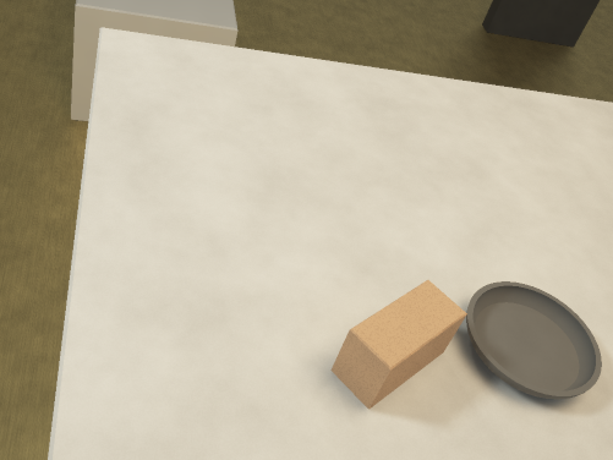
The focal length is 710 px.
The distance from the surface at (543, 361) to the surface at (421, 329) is 10.0 cm.
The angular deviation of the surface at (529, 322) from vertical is 90°.
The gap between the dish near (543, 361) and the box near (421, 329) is 1.4 cm.
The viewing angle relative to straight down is 49°.
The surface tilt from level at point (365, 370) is 90°.
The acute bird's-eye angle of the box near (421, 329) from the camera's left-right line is 43°.
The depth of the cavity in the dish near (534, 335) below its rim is 1.0 cm.
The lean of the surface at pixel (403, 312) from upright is 90°.
